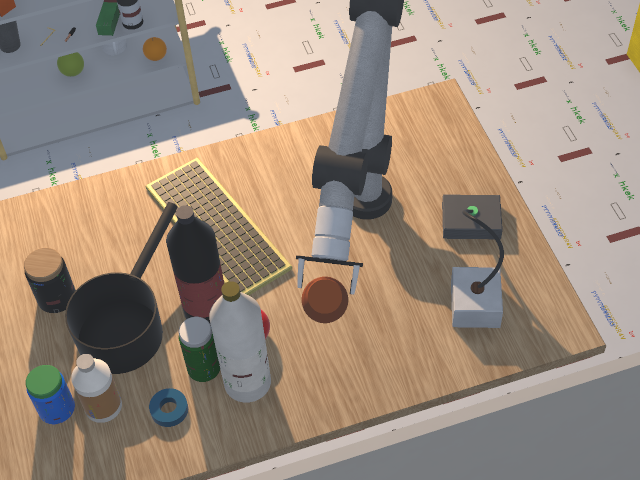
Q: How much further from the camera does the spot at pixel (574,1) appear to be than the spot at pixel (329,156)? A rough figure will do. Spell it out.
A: One hundred seventy-one centimetres.
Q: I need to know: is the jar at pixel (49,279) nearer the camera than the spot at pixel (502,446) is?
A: No.
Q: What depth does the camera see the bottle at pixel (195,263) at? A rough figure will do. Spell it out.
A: One hundred ninety-seven centimetres.
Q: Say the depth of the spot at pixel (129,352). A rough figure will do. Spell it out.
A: Two hundred four centimetres.
